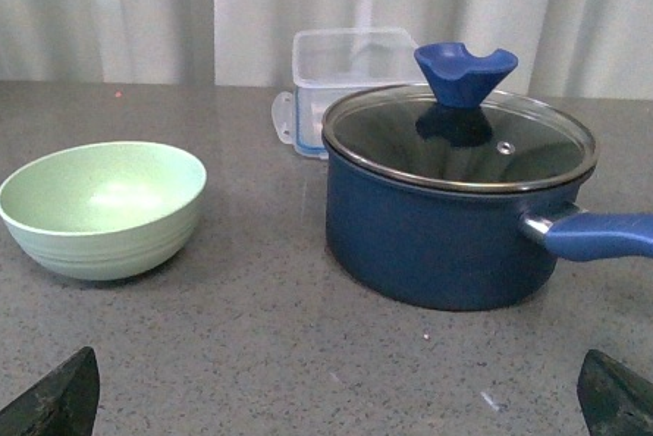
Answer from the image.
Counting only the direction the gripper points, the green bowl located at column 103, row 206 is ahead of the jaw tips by 30.8 cm.
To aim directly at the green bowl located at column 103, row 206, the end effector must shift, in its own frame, down.
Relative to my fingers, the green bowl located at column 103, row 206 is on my left.
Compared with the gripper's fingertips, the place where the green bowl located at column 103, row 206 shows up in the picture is higher.
